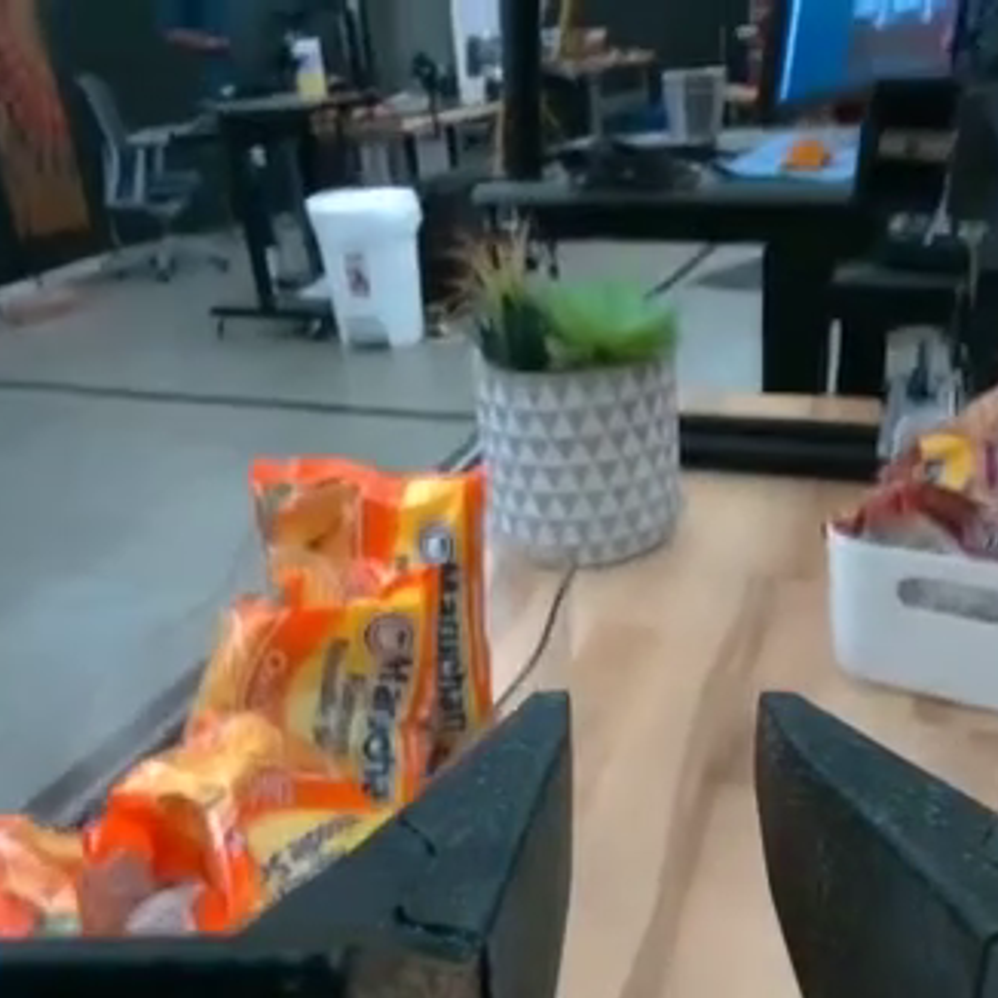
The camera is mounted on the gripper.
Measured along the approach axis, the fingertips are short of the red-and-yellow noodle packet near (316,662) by 26.9 centimetres.
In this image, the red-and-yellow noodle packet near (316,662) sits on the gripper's left.
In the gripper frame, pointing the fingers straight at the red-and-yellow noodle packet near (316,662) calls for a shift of 11.6 centimetres to the left and 12.2 centimetres down.
